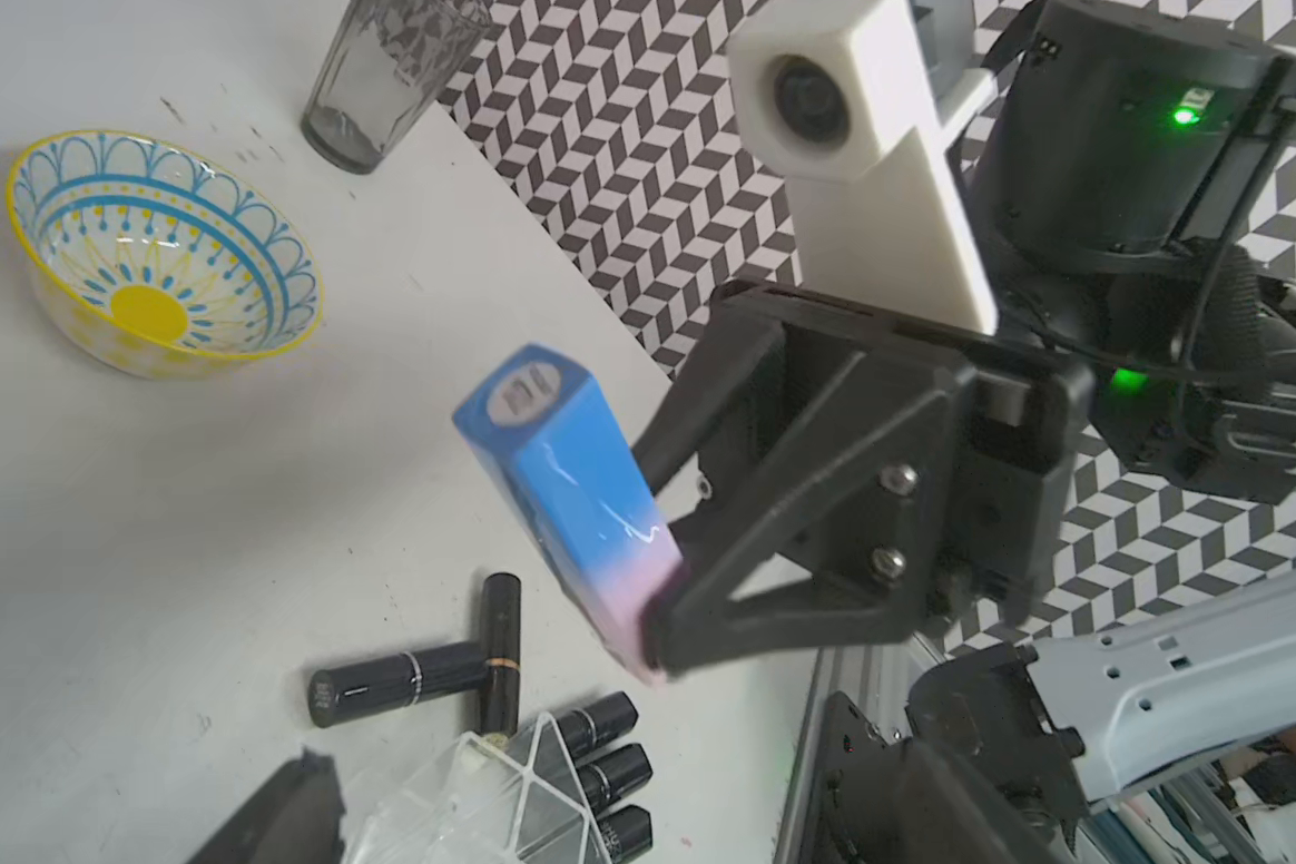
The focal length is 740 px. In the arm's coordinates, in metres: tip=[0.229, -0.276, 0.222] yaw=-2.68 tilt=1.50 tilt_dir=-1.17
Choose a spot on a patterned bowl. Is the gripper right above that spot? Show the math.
Patterned bowl: at (59, 292)
Going straight down, the gripper lands: below the picture
Gap right in the picture ~ -0.132 m
Gap up in the picture ~ 0.193 m
Picture right, in the arm's axes = (cos(yaw), sin(yaw)) = (cos(-2.68), sin(-2.68)) = (-0.895, -0.445)
Picture up, in the arm's axes = (-sin(yaw), cos(yaw)) = (0.445, -0.895)
Move = gap right * picture right + gap up * picture up = -0.132 * (-0.895, -0.445) + 0.193 * (0.445, -0.895) = (0.204, -0.114) m
Goal = tip + move = (0.229, -0.276) + (0.204, -0.114) = (0.433, -0.390) m
Length of the move = sqrt(0.204**2 + (-0.114)**2) = 0.234 m
Lined up (within 0.02 m)? 0.234 >= 0.02, so no
